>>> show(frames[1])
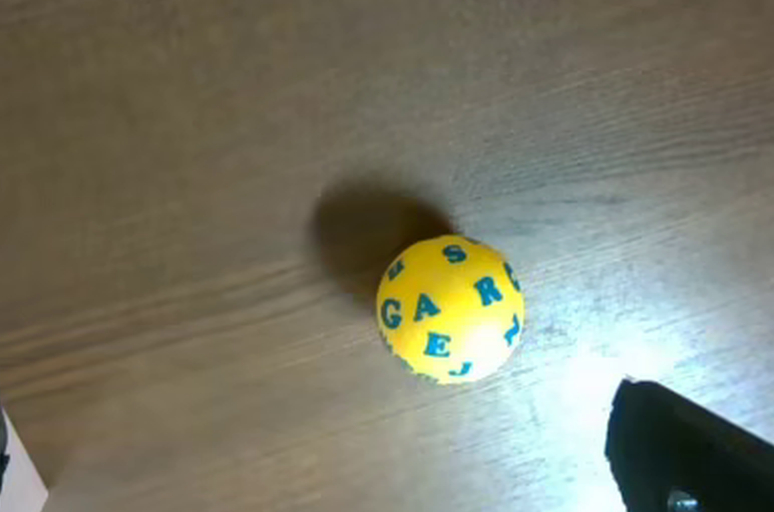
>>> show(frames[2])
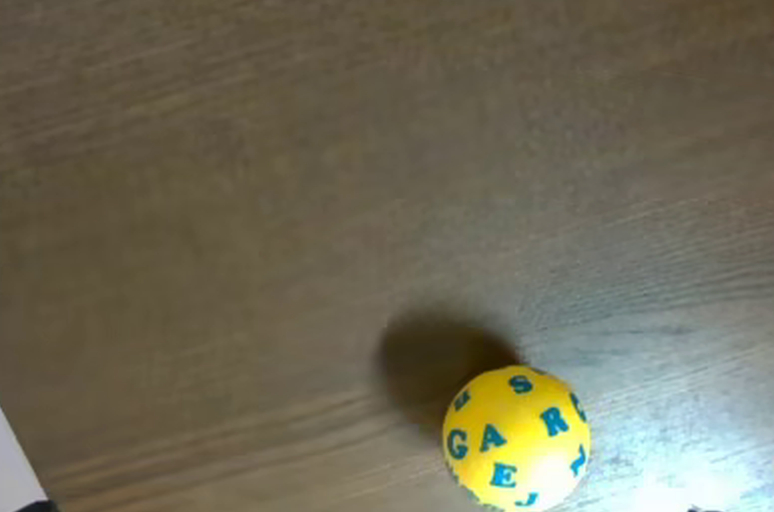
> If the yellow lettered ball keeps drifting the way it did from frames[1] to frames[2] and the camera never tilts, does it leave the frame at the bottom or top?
Bottom.
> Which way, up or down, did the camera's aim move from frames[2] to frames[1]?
Down.
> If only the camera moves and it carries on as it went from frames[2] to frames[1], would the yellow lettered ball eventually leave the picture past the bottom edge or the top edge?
The top edge.
